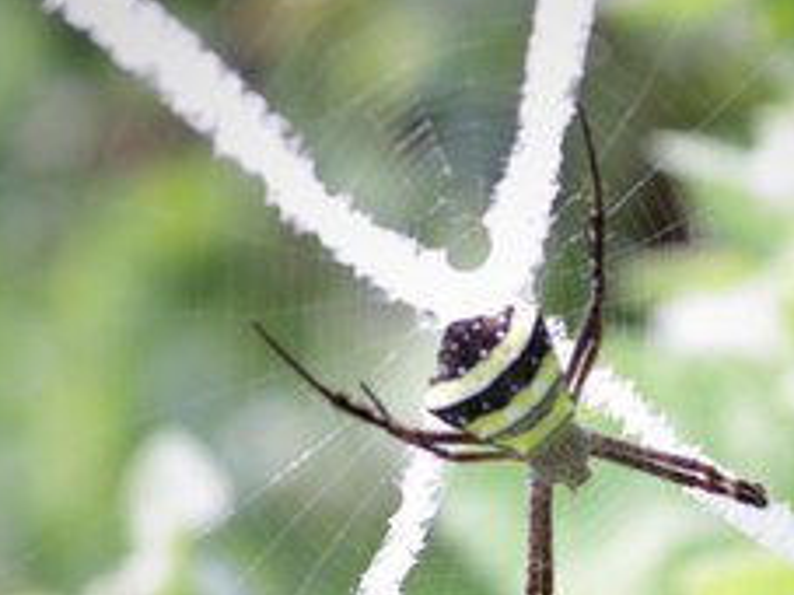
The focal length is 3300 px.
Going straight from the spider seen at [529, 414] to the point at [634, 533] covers 2.3 centimeters.
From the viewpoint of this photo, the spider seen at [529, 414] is 22.7 centimeters away.
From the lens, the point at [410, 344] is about 23.0 centimeters away.
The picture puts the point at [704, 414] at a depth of 23.4 centimeters.
